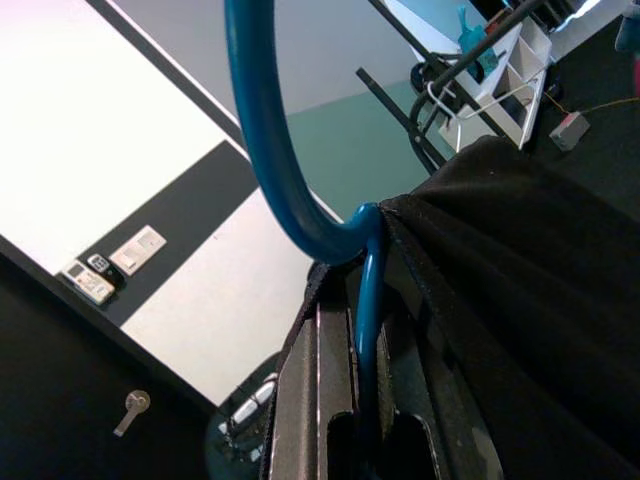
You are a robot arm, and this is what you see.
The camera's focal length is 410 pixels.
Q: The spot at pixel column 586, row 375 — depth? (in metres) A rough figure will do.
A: Estimated at 0.09 metres.
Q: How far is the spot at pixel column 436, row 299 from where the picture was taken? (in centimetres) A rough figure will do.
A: Somewhere near 7 centimetres.
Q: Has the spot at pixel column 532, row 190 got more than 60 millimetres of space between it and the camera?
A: Yes.
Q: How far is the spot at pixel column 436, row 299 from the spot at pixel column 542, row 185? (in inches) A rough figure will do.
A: 4 inches
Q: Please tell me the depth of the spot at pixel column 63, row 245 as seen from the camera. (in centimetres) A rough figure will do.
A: Maybe 108 centimetres.
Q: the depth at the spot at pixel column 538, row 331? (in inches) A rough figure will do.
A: It's about 4 inches away.
